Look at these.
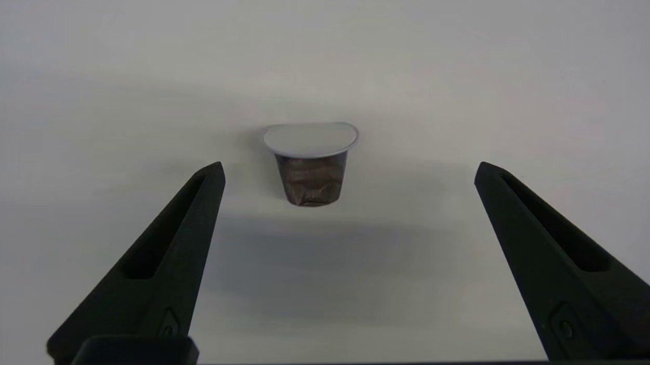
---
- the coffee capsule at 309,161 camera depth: 11.5 cm.
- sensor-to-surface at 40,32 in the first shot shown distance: 13.2 cm.
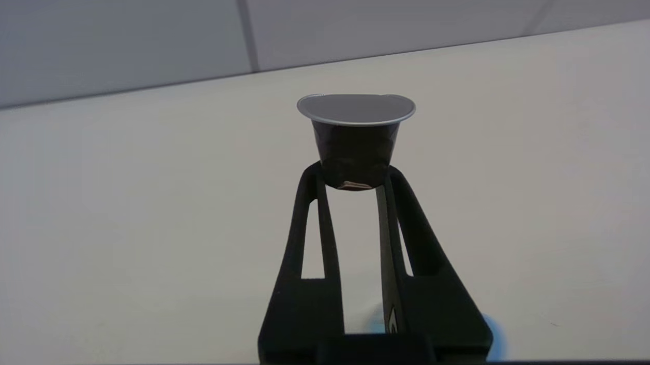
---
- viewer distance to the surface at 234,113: 42.7 cm.
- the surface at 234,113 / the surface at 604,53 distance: 54.9 cm.
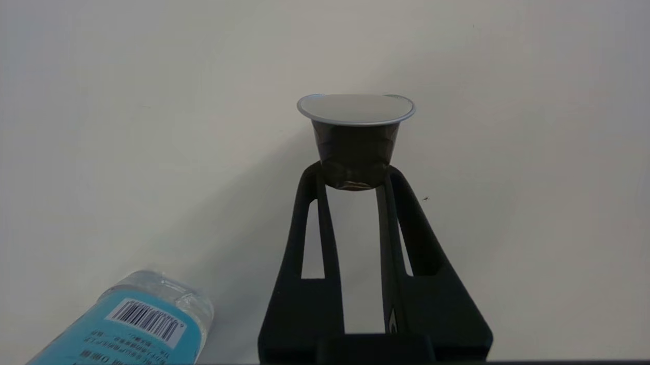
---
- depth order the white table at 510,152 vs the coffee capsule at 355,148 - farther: The white table.
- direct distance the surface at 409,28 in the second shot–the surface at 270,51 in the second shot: 18.8 cm.
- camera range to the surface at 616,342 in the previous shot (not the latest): 33.5 cm.
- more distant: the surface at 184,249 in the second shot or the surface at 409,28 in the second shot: The surface at 409,28 in the second shot.
